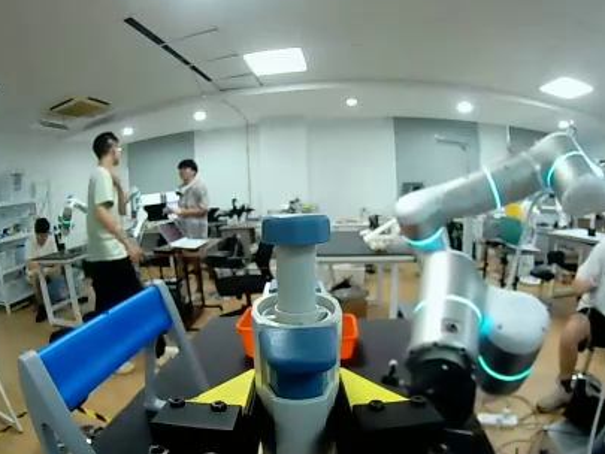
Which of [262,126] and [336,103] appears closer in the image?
[336,103]

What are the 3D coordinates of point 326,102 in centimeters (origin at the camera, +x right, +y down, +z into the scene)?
(36.2, -187.9, 450.8)

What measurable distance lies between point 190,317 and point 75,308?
1213 millimetres

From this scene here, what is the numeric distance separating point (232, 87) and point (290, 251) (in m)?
4.323

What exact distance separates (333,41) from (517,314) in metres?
3.049

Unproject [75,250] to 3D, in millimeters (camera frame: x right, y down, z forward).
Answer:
(-2522, 202, 2875)

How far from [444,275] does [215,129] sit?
5839 millimetres

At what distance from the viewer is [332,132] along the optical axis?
17.827ft

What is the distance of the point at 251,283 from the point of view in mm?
2631

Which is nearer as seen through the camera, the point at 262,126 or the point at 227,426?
the point at 227,426

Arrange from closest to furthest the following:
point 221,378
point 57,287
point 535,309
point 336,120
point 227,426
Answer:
point 227,426, point 535,309, point 221,378, point 57,287, point 336,120

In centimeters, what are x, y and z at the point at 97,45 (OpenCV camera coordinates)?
(-172.7, -161.8, 198.1)

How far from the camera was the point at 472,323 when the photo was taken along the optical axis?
0.338 m

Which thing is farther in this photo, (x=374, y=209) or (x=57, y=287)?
(x=374, y=209)

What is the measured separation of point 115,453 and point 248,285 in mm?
2264

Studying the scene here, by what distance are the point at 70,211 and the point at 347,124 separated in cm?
452.1

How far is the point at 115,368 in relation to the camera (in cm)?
31.3

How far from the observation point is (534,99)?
11.707ft

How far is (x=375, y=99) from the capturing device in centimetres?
437.1

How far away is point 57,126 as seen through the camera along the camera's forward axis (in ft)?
11.268

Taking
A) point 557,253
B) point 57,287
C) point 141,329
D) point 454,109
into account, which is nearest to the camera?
point 141,329

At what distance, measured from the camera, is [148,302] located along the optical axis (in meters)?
0.428

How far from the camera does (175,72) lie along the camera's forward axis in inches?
119.98
